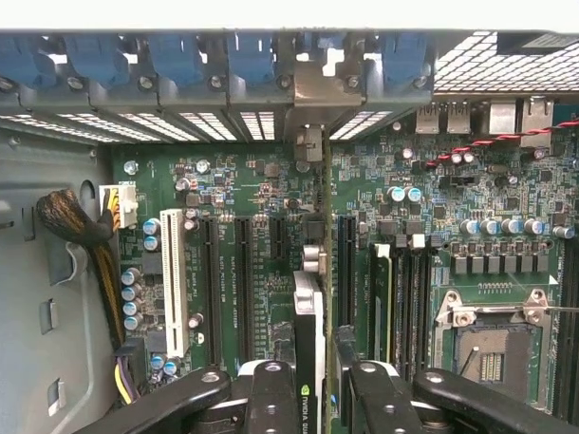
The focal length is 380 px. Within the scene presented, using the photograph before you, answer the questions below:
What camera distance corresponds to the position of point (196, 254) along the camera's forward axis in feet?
0.736

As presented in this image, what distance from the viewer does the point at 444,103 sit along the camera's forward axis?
207 millimetres

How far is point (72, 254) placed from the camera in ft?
0.573

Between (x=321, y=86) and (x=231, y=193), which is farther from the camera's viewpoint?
(x=231, y=193)

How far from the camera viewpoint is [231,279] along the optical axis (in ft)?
0.743

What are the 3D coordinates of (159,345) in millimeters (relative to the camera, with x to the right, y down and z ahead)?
(-79, 78, 225)

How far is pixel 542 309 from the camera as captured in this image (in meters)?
0.230

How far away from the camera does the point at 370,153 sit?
222 mm

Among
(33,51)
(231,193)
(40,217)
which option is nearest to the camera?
(33,51)

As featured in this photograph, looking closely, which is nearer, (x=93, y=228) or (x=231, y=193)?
(x=93, y=228)

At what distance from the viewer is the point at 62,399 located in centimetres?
17.6

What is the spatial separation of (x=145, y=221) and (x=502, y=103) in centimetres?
20.9

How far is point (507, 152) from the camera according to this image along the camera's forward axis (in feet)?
0.738

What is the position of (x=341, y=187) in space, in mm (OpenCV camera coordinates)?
(31, -17, 224)

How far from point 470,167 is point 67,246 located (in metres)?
0.223

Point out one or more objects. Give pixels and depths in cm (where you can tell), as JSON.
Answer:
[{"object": "glossy green motherboard", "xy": [258, 192], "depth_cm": 22.3}, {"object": "gpu", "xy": [308, 314]}, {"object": "square steel processor socket", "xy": [491, 347], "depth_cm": 23.3}]

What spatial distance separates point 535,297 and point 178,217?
0.227 m

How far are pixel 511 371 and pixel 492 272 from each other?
0.070 metres
